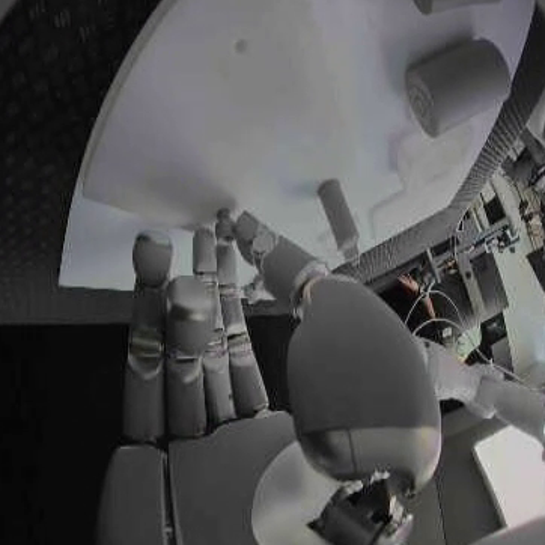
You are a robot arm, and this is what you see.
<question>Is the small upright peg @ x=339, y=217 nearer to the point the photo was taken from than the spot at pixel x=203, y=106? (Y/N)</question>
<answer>N</answer>
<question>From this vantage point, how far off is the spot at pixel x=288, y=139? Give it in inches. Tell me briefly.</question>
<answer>It's about 4.0 in away.</answer>
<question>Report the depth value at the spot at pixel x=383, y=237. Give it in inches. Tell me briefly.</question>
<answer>About 12.7 in.</answer>
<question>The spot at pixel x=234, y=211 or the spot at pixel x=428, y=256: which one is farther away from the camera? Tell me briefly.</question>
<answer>the spot at pixel x=428, y=256</answer>
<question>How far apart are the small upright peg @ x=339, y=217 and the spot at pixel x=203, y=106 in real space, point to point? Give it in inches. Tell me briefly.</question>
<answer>Looks like 3.6 in.</answer>
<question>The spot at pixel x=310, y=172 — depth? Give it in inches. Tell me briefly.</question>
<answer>About 5.1 in from the camera.</answer>
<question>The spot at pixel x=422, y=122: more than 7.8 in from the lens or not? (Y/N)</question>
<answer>N</answer>
